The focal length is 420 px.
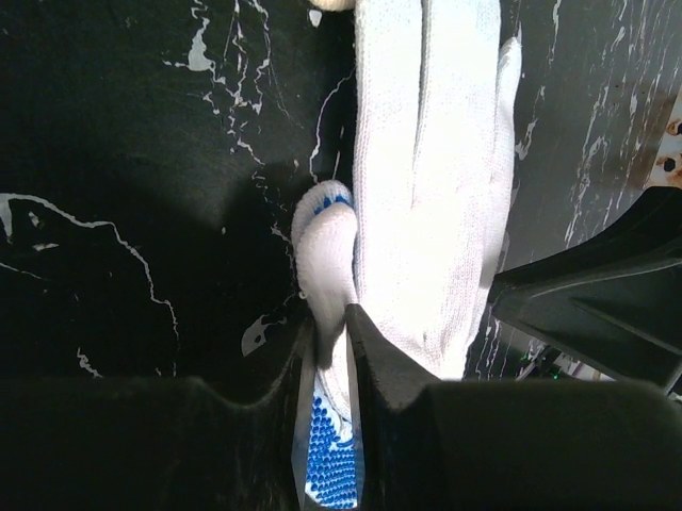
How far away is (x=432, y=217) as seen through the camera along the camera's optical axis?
16.6 centimetres

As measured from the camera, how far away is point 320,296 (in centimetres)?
13.0

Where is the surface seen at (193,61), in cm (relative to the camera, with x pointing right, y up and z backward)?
(-3.2, 4.6, -9.5)

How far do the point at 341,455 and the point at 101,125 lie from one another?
17.1cm

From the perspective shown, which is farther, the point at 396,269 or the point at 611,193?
the point at 611,193

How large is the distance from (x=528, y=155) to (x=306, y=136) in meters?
0.168

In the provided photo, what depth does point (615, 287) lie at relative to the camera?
19.7 cm

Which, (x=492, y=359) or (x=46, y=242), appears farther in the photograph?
(x=492, y=359)

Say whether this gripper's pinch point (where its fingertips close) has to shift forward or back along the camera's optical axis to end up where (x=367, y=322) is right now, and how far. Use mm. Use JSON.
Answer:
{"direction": "back", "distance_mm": 27}

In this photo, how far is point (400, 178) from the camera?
0.144 m

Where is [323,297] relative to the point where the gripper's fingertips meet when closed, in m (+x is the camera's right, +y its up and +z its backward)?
(-0.002, 0.007, 0.019)

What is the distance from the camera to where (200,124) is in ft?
0.333

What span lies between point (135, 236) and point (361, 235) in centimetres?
7.1

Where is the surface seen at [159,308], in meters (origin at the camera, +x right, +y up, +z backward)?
(-0.046, -0.013, -0.110)

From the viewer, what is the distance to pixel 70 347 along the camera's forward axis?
98 millimetres

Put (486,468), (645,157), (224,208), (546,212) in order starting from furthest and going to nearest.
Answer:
1. (645,157)
2. (546,212)
3. (224,208)
4. (486,468)

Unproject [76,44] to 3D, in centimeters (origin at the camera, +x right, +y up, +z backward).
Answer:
(-4.9, 4.1, -7.9)

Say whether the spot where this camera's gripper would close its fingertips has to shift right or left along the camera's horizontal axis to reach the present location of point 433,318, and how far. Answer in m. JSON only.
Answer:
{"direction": "right", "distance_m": 0.047}

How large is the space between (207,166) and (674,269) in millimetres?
209

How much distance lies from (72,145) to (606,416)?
0.320 feet

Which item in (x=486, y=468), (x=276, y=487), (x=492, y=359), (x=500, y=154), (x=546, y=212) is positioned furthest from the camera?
(x=492, y=359)

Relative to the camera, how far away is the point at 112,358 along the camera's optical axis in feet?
0.347

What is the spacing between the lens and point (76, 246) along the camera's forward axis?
91 millimetres

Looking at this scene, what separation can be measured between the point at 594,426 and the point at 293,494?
6.4cm

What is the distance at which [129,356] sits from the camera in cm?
10.9

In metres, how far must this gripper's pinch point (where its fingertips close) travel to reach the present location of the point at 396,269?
0.032

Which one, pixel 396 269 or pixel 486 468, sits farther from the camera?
pixel 396 269
